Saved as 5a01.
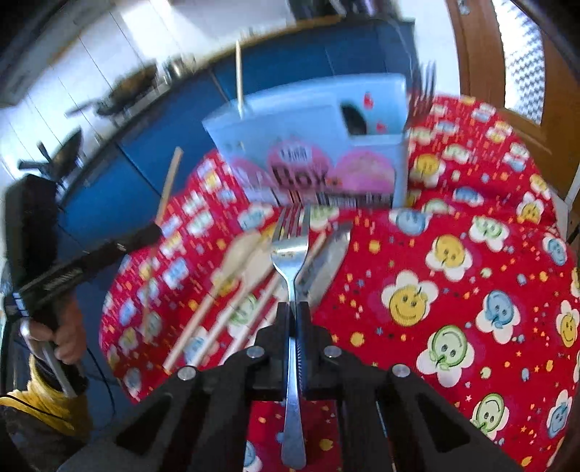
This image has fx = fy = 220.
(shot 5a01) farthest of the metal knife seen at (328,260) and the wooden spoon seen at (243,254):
wooden spoon
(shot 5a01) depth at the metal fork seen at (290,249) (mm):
137
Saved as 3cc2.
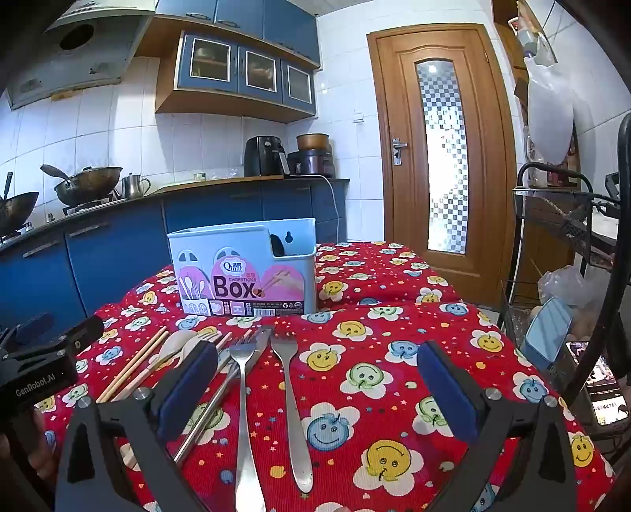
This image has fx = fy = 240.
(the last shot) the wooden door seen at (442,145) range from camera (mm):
1170
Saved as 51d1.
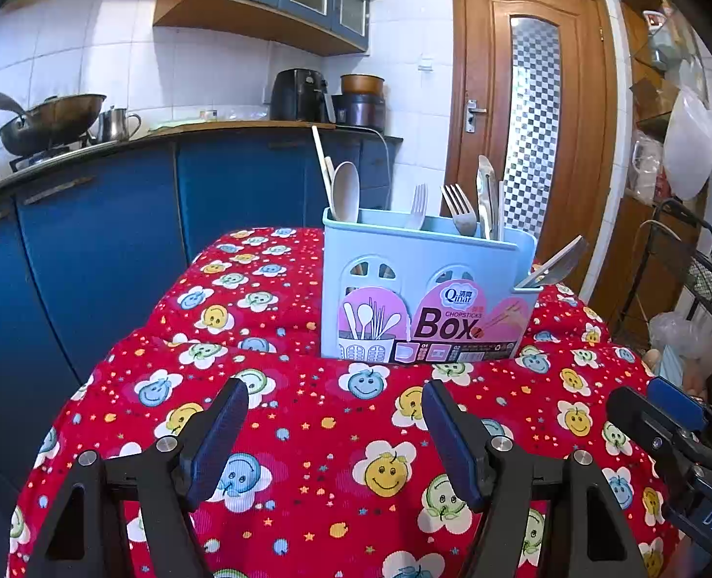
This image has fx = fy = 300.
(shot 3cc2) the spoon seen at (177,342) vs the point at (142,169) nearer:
spoon seen at (177,342)
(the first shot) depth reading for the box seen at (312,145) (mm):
162
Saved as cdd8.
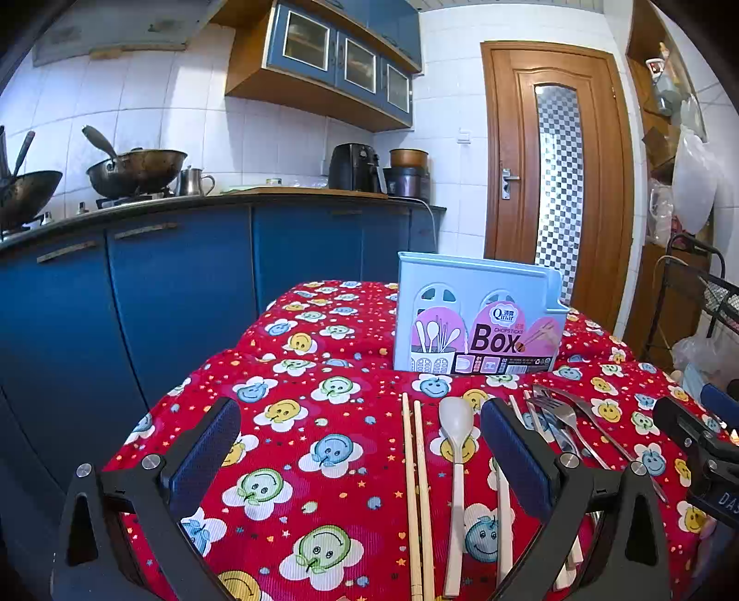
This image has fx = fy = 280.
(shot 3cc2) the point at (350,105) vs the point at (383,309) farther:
point at (350,105)
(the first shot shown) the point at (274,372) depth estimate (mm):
71
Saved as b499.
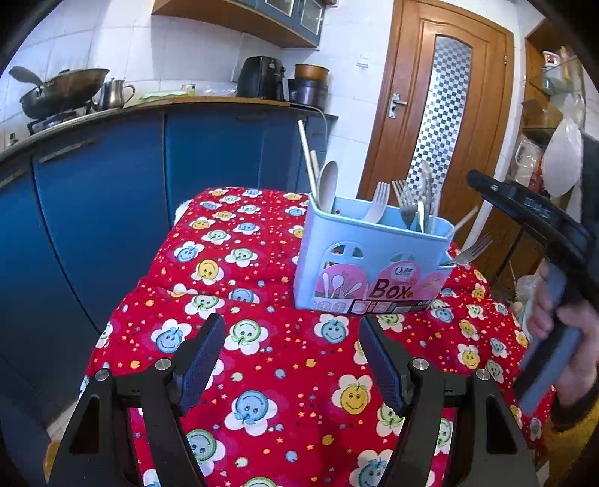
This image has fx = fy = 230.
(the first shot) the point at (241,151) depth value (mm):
198
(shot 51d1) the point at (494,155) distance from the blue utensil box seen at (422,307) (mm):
1430
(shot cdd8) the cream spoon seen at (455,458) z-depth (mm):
162
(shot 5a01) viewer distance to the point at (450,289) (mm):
125
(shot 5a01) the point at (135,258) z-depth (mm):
303
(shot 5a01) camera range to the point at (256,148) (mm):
186
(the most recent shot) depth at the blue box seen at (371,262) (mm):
212
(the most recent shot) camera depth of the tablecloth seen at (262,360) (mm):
188
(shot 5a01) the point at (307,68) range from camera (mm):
650
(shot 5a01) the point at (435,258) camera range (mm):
141
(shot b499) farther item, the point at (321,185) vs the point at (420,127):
point at (420,127)
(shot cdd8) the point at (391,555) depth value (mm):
104
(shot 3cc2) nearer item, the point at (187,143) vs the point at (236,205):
point at (236,205)
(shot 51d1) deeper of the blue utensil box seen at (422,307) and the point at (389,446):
blue utensil box seen at (422,307)
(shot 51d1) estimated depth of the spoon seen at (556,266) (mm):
220
